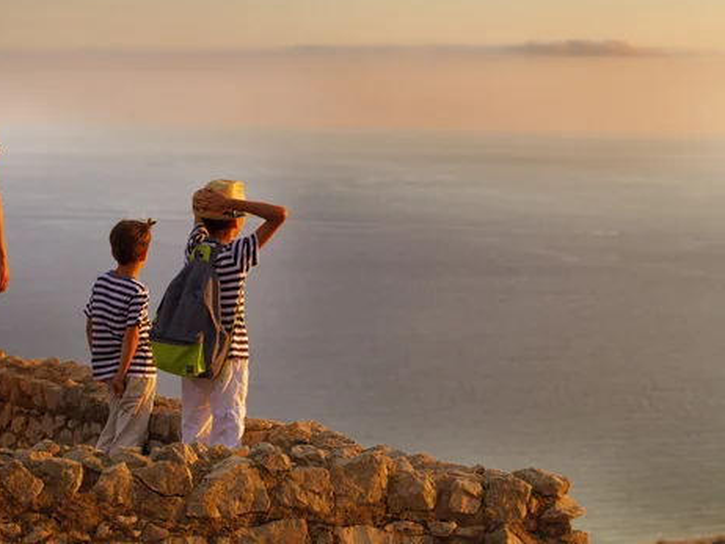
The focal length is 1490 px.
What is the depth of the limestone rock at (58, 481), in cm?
566.4
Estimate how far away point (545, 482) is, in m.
6.230
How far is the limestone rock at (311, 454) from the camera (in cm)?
601.6
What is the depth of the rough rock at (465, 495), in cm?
611.5
